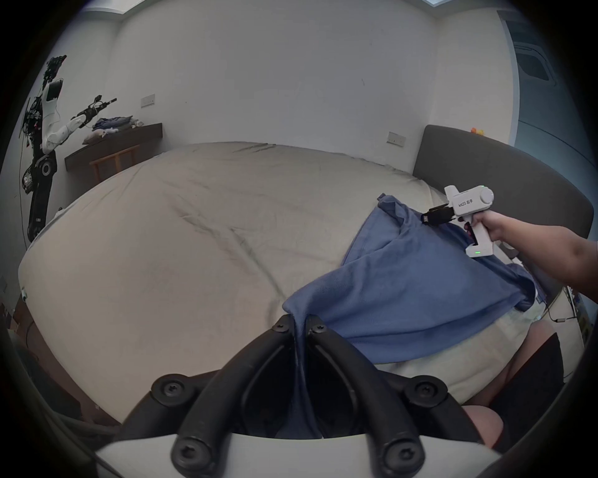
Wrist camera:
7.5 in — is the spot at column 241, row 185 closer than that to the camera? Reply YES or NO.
NO
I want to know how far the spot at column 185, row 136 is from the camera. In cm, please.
~110.9 cm
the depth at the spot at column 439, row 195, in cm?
~84.6 cm
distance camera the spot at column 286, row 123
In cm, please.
~113.7 cm
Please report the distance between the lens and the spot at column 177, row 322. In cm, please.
~14.8 cm
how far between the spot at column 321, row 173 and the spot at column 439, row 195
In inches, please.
~30.8 in
